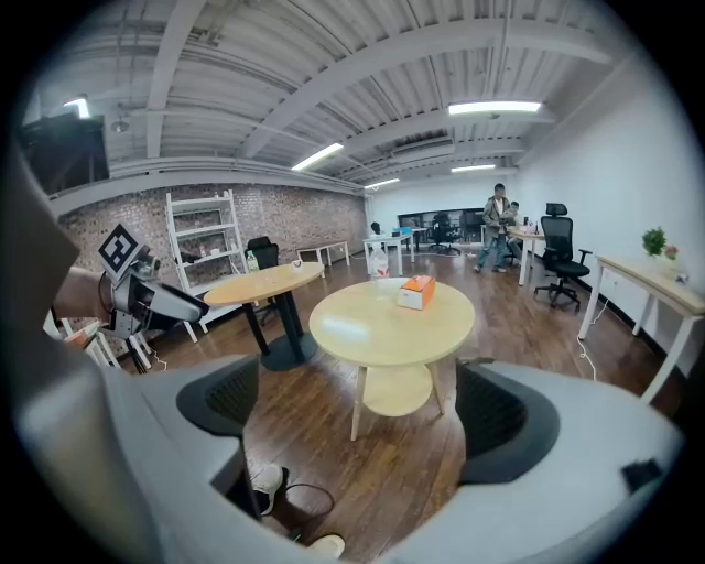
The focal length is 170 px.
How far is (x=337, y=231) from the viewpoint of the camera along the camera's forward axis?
5.461 metres

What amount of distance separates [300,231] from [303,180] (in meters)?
1.431

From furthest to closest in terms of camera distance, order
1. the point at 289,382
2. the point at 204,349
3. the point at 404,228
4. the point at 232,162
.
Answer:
1. the point at 404,228
2. the point at 232,162
3. the point at 204,349
4. the point at 289,382

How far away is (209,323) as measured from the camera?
7.079 ft

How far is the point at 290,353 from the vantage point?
4.654 feet

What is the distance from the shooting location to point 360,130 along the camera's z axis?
8.799ft

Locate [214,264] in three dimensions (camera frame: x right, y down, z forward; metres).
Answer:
(-2.506, -0.210, 2.483)

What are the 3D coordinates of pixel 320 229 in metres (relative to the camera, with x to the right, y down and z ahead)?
(-0.994, -1.383, 4.757)

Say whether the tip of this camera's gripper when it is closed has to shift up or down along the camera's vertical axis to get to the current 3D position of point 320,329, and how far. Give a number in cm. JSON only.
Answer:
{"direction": "down", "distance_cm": 11.6}

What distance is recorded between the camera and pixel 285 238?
3.791 m

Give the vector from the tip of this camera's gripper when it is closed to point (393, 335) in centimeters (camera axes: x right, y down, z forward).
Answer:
(11.7, 10.9, 33.1)

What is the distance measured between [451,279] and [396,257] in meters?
2.378

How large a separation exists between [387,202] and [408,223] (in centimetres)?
115.1

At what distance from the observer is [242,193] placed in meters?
2.798

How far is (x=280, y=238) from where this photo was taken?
367.5 cm

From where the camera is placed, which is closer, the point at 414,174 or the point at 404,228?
the point at 404,228

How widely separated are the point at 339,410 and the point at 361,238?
6433 millimetres

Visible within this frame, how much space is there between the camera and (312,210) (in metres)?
4.463

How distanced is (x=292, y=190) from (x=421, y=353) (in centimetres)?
454.7

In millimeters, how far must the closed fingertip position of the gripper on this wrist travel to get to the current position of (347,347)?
335

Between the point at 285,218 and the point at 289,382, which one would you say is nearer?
the point at 289,382

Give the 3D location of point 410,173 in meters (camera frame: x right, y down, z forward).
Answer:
(1.991, -3.637, 5.175)

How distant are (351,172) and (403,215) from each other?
2519 mm

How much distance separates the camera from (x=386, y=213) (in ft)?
20.560

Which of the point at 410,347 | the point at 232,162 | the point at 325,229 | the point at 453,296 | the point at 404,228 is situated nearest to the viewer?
the point at 410,347

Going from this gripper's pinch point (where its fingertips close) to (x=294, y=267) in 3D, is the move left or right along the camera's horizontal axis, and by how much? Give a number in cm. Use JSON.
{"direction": "left", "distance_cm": 42.4}
